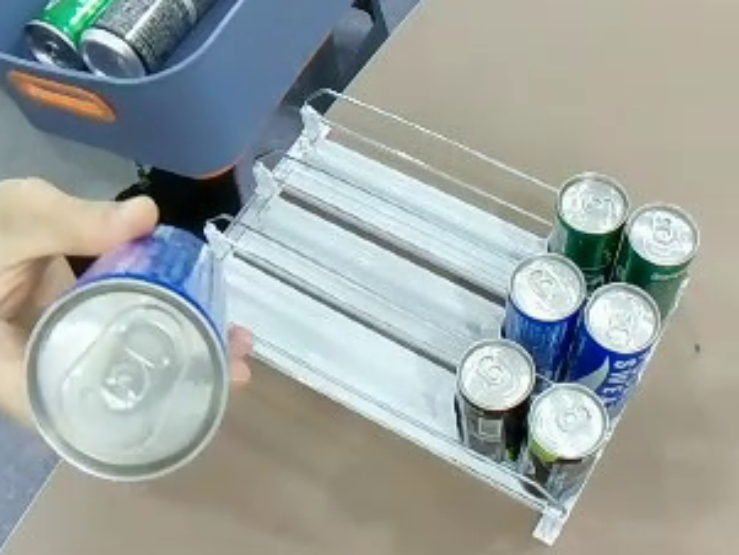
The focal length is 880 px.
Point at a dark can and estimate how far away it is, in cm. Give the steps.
Location: (497, 367)
Edges: (457, 400), (529, 400)
Size in pixels = 529 - 457 = 72 px
Physical size ~ 4.6 cm
Depth = focal length * physical size / size in pixels = 880 * 4.6 / 72 = 56.2 cm
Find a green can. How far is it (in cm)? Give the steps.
Location: (590, 205)
Edges: (556, 222), (618, 236)
Size in pixels = sqrt((618 - 556)**2 + (236 - 222)**2) = 64 px
Physical size ~ 4.5 cm
Depth = focal length * physical size / size in pixels = 880 * 4.5 / 64 = 61.9 cm
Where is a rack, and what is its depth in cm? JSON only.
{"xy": [371, 254], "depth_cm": 75.5}
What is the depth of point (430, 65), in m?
0.853
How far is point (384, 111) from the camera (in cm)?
82.4
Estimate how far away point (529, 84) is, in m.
0.838
